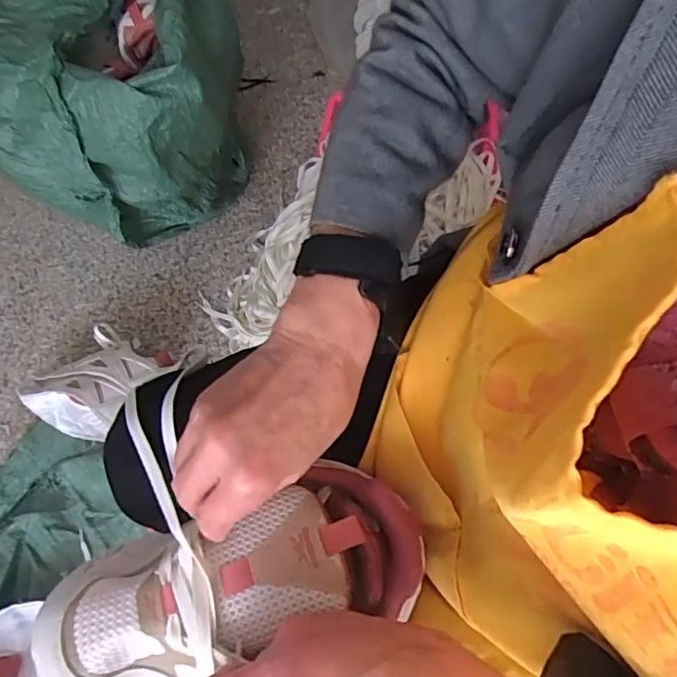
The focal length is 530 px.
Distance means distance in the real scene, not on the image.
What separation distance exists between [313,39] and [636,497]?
0.883 metres

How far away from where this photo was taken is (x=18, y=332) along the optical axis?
0.809 m

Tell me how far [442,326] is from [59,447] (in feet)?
2.055

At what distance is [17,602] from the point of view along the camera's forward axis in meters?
0.643

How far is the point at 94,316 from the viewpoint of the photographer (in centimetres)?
81.9

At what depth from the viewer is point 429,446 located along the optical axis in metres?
0.361

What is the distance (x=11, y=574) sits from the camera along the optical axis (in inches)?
26.31

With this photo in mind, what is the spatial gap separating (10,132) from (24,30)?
122mm

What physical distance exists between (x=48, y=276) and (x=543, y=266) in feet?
2.716

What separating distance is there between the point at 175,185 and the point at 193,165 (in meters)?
0.037

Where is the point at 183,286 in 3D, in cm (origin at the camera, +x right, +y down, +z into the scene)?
(-25.3, -8.5, 83.4)

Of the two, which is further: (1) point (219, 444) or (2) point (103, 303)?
(2) point (103, 303)

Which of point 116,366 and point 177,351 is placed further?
point 177,351

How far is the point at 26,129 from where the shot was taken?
1.888ft

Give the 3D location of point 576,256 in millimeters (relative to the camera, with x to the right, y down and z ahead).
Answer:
(100, -36, 233)

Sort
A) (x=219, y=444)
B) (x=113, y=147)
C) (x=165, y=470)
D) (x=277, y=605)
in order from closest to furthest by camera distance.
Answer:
1. (x=219, y=444)
2. (x=277, y=605)
3. (x=165, y=470)
4. (x=113, y=147)

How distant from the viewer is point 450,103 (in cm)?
31.0

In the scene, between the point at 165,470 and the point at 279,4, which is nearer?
the point at 165,470

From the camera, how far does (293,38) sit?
0.882 metres

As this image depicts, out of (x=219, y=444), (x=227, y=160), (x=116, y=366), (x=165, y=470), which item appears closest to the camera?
(x=219, y=444)

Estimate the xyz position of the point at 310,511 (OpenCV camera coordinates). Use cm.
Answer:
(-1.7, 9.9, 31.7)

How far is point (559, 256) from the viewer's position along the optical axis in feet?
0.790

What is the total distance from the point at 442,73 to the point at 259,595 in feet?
1.023
